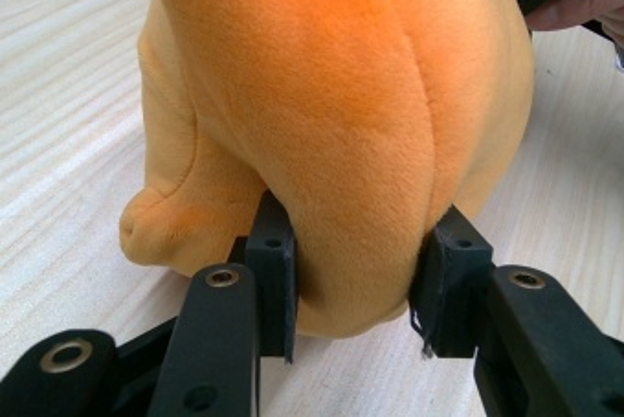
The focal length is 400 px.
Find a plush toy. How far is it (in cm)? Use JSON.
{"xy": [338, 87], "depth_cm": 6.8}
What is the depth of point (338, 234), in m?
0.079
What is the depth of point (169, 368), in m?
0.051
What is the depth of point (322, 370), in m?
0.139
